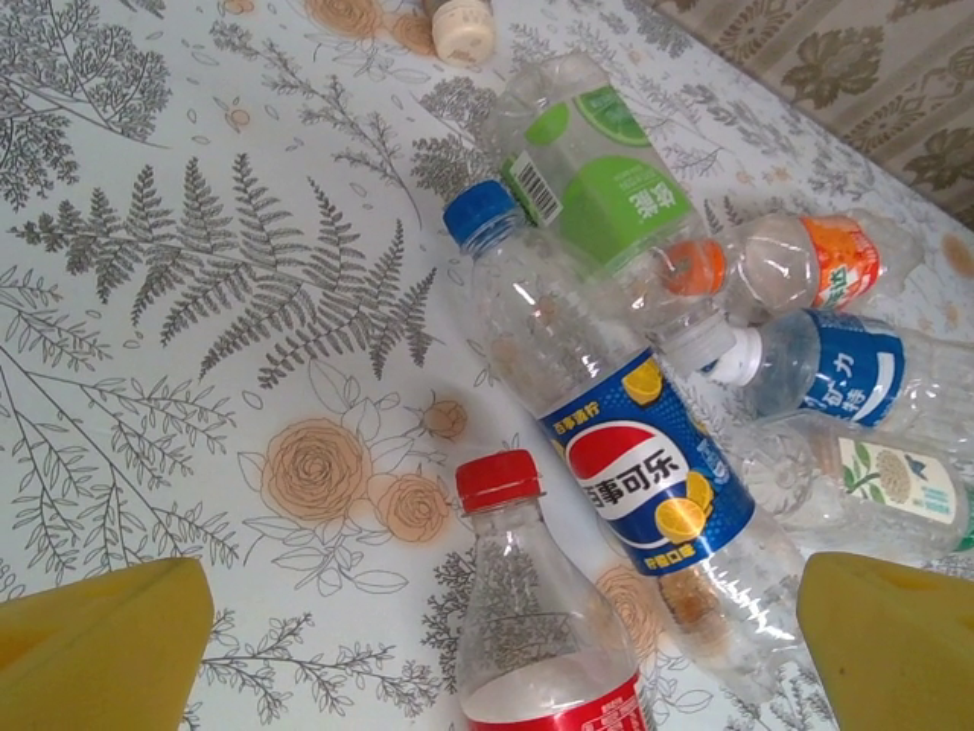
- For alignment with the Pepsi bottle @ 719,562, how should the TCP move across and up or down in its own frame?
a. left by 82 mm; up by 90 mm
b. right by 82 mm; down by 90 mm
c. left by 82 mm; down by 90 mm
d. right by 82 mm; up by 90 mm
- b
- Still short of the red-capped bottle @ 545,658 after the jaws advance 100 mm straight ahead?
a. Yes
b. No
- b
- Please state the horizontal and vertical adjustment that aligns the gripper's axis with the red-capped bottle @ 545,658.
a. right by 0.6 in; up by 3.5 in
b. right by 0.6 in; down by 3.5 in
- b
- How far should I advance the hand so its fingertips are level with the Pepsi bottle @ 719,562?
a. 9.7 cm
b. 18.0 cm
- a
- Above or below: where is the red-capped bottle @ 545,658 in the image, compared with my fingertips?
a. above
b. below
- b
